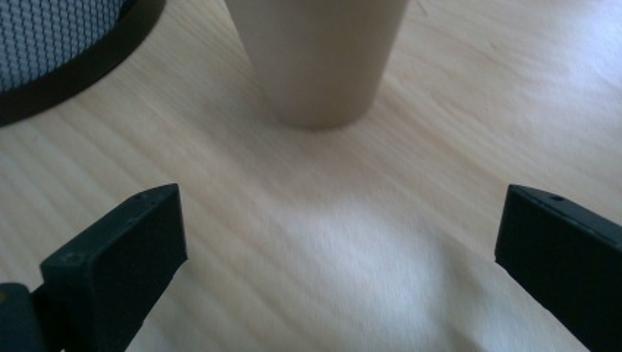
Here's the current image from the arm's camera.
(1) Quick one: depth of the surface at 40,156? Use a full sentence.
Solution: The range from the camera to the surface at 40,156 is 14.0 centimeters.
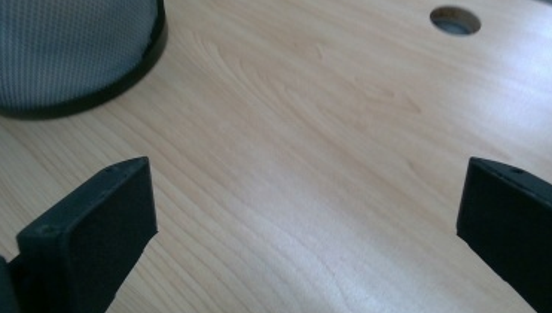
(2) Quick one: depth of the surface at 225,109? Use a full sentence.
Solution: The range from the camera to the surface at 225,109 is 26.7 centimeters.
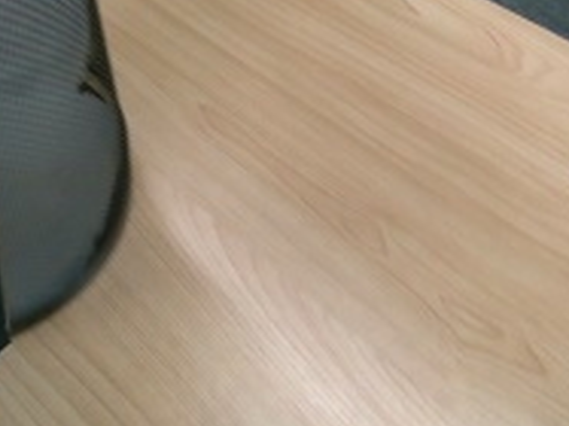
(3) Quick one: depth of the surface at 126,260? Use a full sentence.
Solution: The range from the camera to the surface at 126,260 is 37.1 centimeters.
